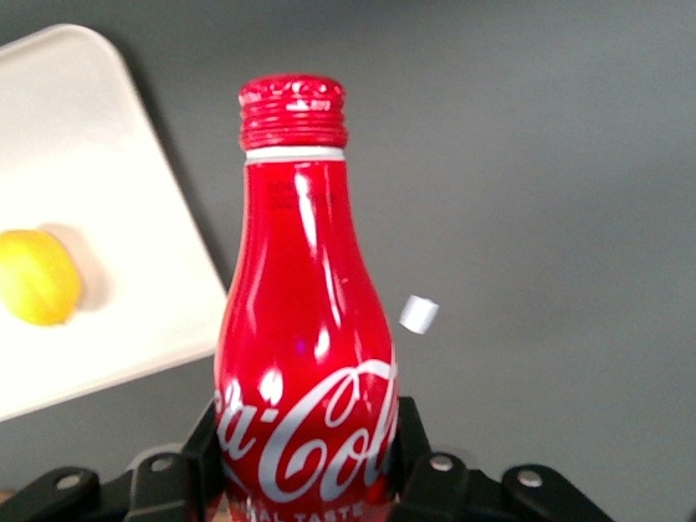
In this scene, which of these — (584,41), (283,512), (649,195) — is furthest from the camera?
(649,195)

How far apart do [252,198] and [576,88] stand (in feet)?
1.074

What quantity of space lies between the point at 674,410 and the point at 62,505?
0.504m

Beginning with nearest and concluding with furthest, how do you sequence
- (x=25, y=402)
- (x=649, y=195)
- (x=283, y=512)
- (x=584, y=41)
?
(x=283, y=512), (x=584, y=41), (x=649, y=195), (x=25, y=402)

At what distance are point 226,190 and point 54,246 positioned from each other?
137 millimetres

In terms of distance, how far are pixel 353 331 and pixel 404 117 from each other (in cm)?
27.9

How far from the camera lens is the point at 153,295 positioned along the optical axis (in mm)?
394

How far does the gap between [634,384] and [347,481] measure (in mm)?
414

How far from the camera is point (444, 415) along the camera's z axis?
17.17 inches

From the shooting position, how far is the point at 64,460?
1.453ft

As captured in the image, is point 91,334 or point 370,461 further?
point 91,334

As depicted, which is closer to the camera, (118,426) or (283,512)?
(283,512)

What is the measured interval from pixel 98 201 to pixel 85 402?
187 mm

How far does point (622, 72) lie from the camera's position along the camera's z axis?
13.94 inches

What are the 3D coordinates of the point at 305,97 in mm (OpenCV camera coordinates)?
(-10, -39, 113)

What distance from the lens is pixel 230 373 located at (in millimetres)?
114

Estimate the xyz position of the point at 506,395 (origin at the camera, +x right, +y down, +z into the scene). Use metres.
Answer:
(0.141, 0.121, 0.432)

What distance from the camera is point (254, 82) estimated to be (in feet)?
0.382

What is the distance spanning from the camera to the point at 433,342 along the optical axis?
0.414 metres

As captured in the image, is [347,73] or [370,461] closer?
[370,461]

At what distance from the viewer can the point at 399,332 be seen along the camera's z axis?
1.347 ft

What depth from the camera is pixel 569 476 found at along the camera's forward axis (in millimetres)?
460

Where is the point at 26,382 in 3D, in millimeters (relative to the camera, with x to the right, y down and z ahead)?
(-284, 107, 415)
